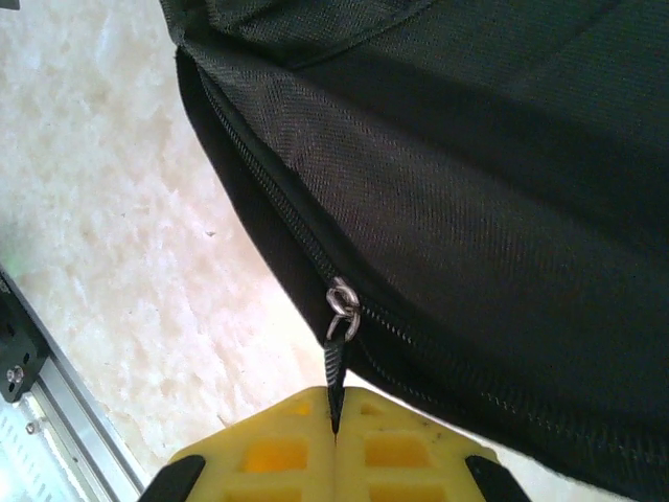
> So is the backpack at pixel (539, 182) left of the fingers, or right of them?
right
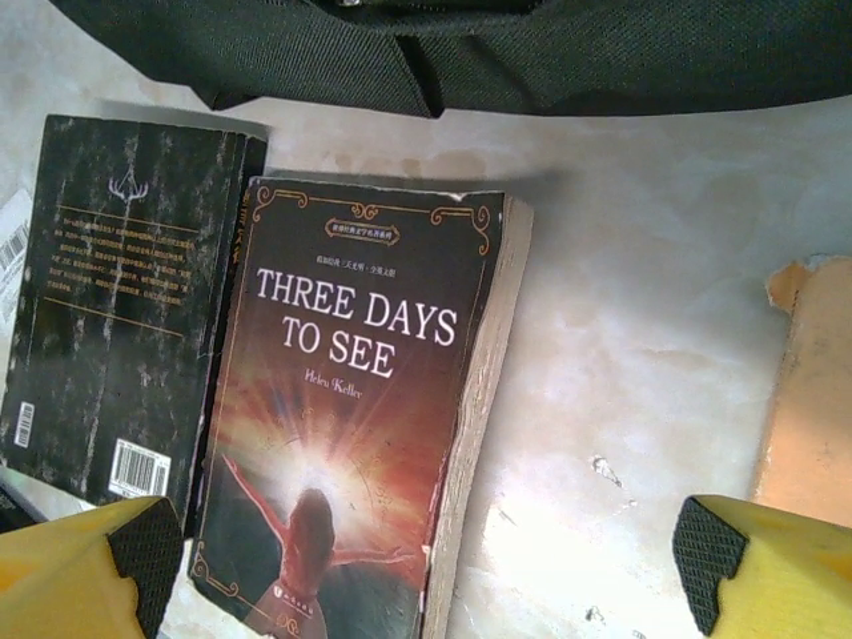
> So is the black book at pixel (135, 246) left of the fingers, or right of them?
left
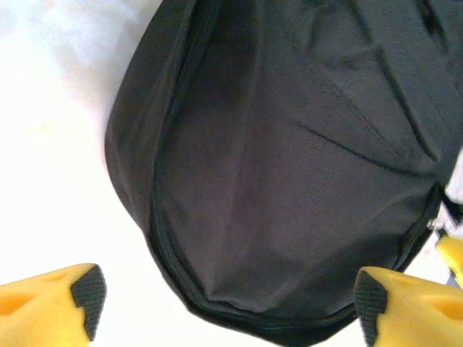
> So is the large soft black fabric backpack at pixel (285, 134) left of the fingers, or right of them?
right
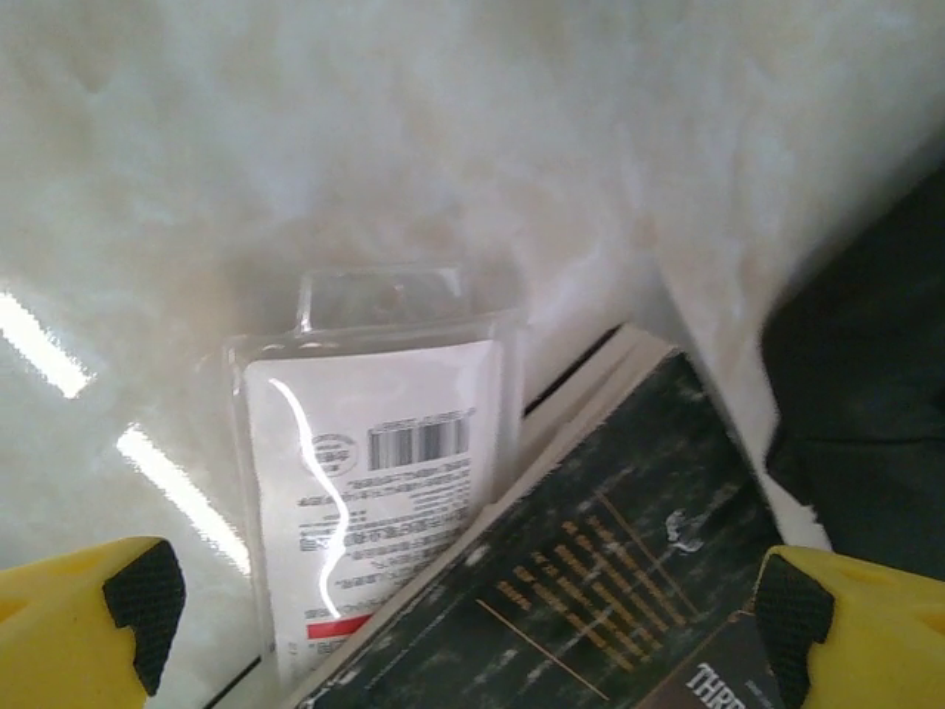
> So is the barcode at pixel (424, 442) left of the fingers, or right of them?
left
